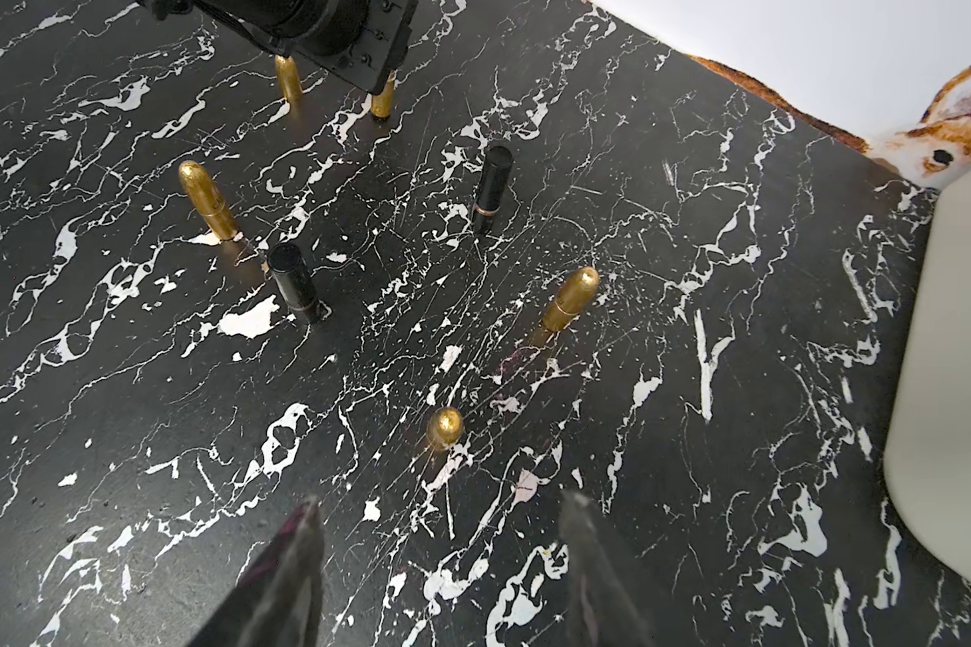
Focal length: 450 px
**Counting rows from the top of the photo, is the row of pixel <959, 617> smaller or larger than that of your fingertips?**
larger

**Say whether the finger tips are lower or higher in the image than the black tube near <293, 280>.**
lower

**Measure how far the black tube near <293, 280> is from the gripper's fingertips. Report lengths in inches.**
7.8

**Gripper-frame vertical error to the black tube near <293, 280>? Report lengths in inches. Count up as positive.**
-1.5

